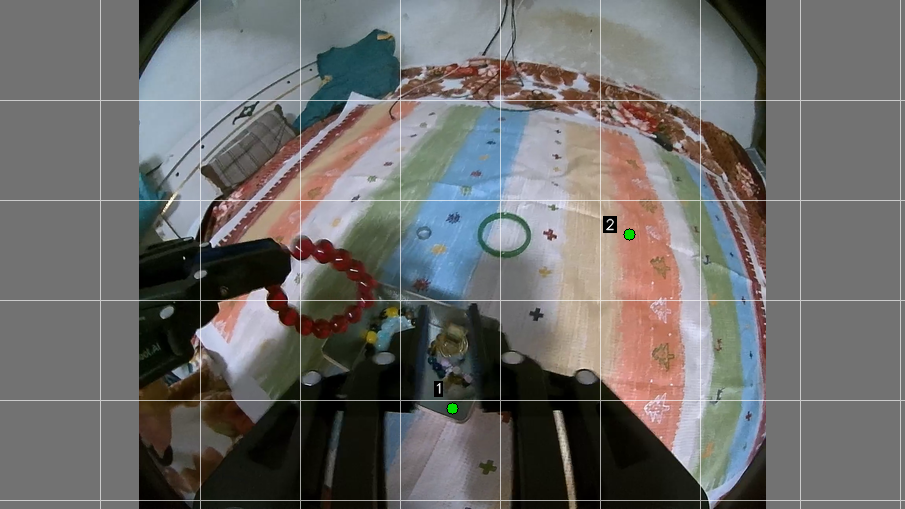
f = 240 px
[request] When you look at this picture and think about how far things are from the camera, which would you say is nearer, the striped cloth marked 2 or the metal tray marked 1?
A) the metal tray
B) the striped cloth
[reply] A)
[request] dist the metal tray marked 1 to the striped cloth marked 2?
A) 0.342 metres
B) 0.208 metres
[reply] A)
